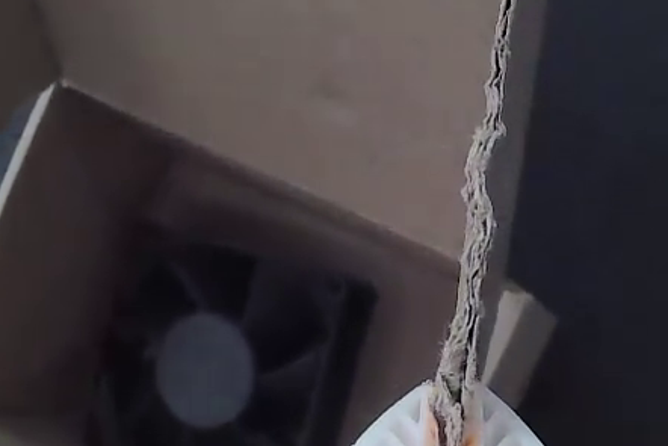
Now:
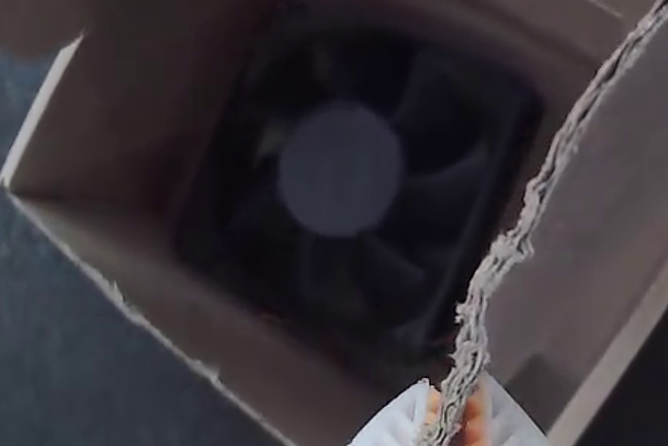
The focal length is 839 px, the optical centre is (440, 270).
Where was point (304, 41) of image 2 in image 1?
[166, 260]
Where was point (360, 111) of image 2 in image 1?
[215, 320]
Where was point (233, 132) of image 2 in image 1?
[118, 342]
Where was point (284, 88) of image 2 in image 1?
[154, 302]
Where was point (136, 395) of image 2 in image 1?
out of view
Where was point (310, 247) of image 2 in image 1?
[189, 437]
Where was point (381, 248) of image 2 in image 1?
[245, 435]
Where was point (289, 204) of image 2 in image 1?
[168, 403]
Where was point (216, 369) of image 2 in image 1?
out of view
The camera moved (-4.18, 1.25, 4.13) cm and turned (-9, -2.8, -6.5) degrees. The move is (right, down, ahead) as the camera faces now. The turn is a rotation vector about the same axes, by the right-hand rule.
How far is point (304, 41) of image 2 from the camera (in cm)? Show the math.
In image 1: (166, 260)
Lens distortion: too large to triangulate
Depth ≈ 26.4 cm
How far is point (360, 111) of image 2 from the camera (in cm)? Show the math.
In image 1: (215, 320)
Lens distortion: too large to triangulate
Depth ≈ 25.6 cm
